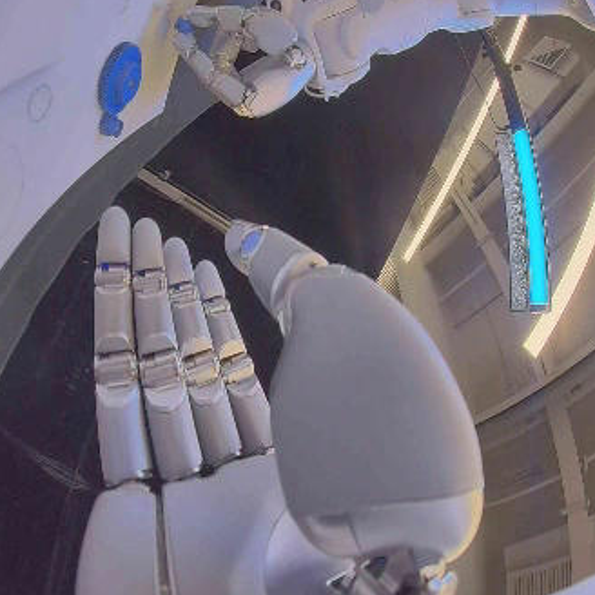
**Question:** Can you tell how far pixel (189, 82) is from the camera? Round it. Spell it out.
**Answer:** thirty-six centimetres

**Question:** From where this photo was taken, how far away is pixel (401, 285)? Round it. Spell it out.
**Answer:** two hundred sixteen centimetres

**Question:** how far away is pixel (454, 294) from pixel (421, 171)
Round it. Spell it out.
**Answer:** one hundred seventy-eight centimetres

**Question:** I need to know: is pixel (454, 294) over 400 centimetres from the camera?
**Answer:** no

**Question:** When you look at this picture and think about how far things are from the camera, which would you say is nearer, pixel (171, 122) or pixel (421, 171)?
**Answer:** pixel (171, 122)

**Question:** Could you figure out which of pixel (78, 218) and pixel (87, 423) is farther away?
**Answer:** pixel (87, 423)

**Question:** How far apart, point to point, are pixel (189, 82) and pixel (171, 122)? Round it. Spell it out.
**Answer:** seven centimetres

**Question:** In three-dimensional space, how far apart are pixel (401, 285) and pixel (87, 423)? Round it. Spell it out.
**Answer:** two hundred thirty-one centimetres

